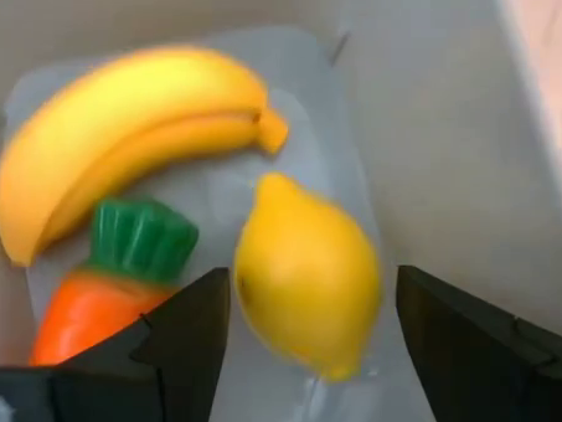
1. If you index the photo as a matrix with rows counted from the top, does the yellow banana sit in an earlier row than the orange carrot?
yes
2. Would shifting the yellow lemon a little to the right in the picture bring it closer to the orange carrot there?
no
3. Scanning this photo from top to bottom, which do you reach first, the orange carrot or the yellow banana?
the yellow banana
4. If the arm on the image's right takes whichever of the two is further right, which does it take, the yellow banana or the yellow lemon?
the yellow lemon
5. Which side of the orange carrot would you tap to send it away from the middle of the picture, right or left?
right
